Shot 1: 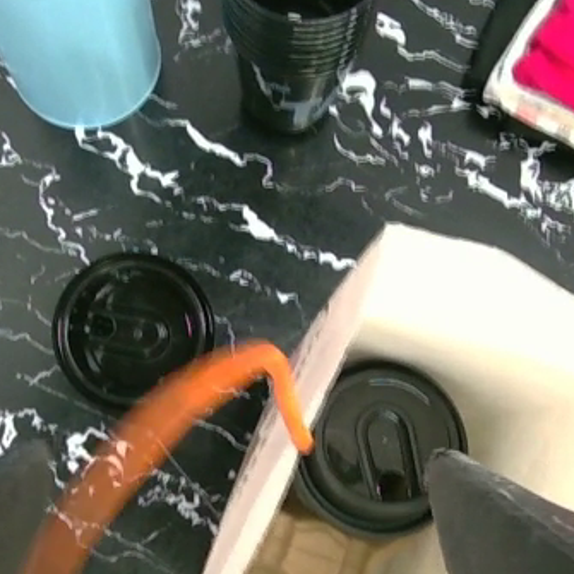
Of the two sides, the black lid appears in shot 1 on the left.
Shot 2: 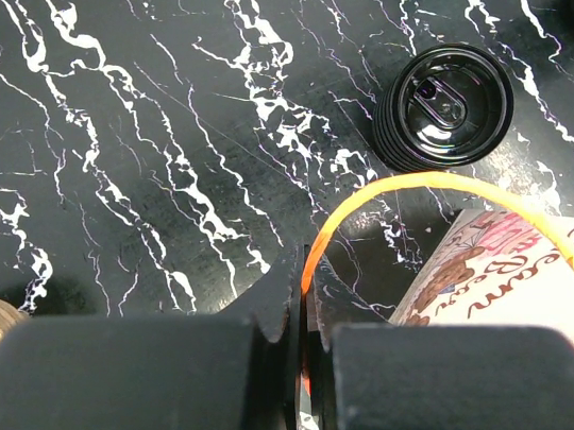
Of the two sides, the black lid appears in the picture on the right.
